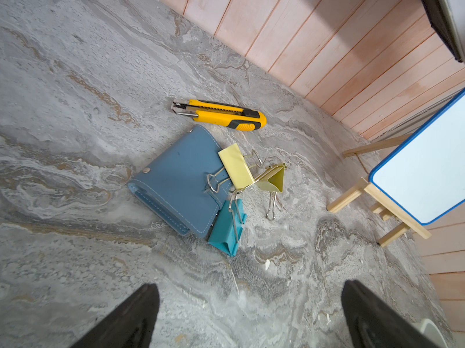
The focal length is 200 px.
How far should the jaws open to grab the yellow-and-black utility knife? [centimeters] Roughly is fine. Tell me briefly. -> 3 cm, roughly.
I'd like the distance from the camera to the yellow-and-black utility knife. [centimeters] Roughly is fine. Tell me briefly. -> Around 27 cm.
